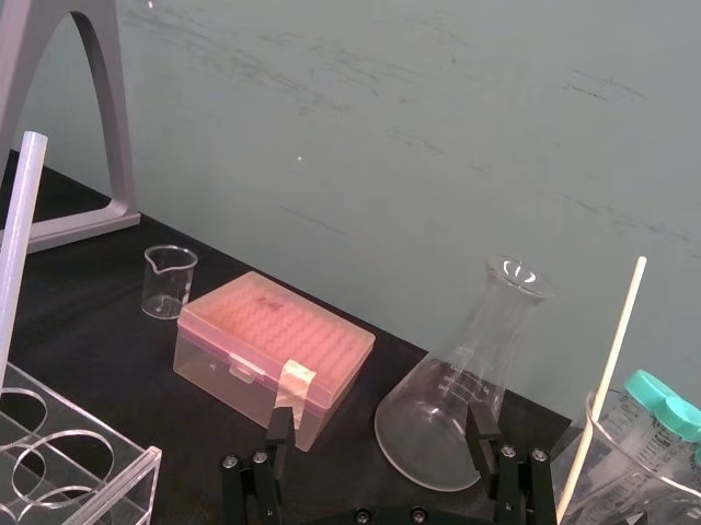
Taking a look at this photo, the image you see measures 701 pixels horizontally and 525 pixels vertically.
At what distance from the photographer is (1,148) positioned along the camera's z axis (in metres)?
0.302

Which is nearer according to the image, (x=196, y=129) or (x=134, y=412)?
(x=134, y=412)

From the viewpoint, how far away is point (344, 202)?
2.252 ft

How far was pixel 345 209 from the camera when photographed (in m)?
0.689

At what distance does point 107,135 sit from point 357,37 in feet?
1.203

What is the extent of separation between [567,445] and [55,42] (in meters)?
0.966

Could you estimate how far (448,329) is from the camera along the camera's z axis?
69.5cm

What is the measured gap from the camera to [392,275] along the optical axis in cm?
69.9

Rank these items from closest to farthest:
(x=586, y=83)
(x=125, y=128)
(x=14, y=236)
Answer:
(x=14, y=236), (x=125, y=128), (x=586, y=83)

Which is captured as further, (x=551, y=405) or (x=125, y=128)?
(x=551, y=405)

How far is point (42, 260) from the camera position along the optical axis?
0.358m

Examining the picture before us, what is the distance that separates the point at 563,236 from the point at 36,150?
23.47 inches

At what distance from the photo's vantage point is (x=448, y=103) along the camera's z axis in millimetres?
586

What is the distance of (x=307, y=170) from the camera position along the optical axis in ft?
2.259

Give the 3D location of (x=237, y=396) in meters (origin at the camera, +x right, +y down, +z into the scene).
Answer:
(-0.077, 0.083, 0.282)

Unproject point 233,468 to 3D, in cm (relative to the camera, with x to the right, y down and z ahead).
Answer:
(-4.0, 6.7, 14.3)

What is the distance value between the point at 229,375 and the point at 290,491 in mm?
80

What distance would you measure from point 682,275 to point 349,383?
1.664ft

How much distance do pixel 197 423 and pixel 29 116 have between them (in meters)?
0.865

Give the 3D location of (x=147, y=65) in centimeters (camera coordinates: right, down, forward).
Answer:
(-34.9, -34.5, 71.9)

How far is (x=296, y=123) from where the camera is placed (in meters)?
0.668

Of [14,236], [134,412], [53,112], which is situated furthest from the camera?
[53,112]

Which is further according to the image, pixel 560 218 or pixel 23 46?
pixel 560 218
